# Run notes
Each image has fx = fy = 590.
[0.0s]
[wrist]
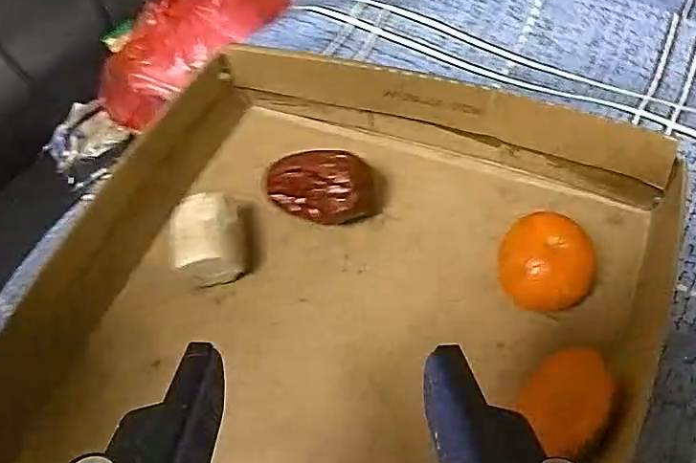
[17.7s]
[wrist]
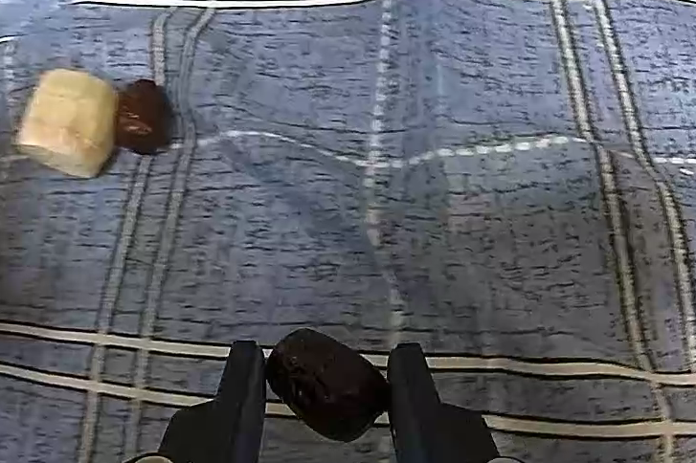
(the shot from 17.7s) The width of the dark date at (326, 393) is 2 cm.
